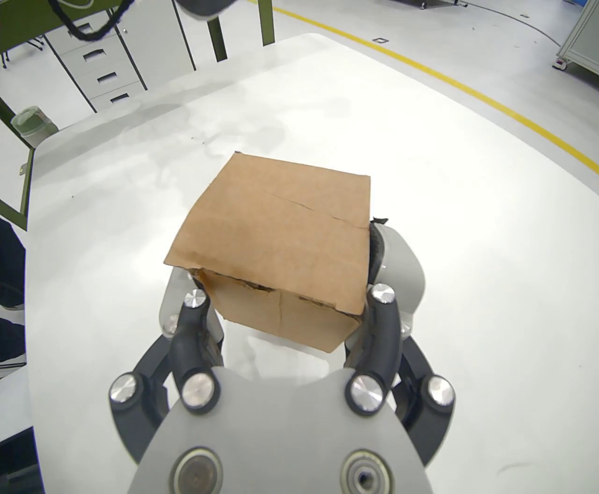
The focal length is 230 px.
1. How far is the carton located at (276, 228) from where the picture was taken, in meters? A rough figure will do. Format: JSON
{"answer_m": 0.10}
